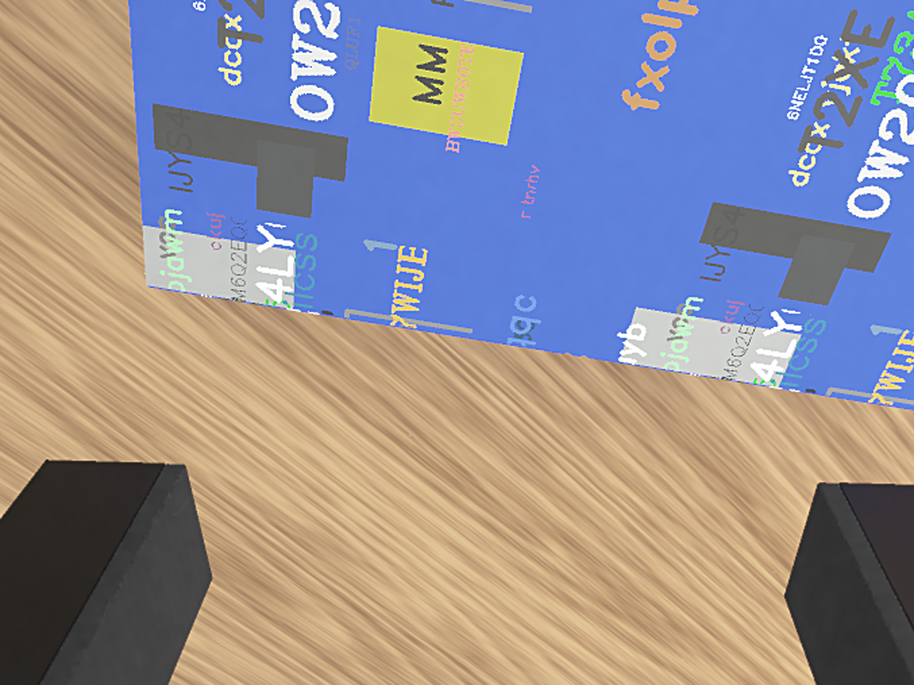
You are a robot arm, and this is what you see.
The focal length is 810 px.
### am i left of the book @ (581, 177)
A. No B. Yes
B.

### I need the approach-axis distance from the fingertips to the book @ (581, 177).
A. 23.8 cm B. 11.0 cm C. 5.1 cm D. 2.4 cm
B.

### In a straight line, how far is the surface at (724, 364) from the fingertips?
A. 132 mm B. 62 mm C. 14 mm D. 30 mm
A.

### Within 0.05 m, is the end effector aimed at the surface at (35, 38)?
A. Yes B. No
B.

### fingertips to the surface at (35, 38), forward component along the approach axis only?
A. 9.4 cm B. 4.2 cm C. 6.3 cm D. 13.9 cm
D.

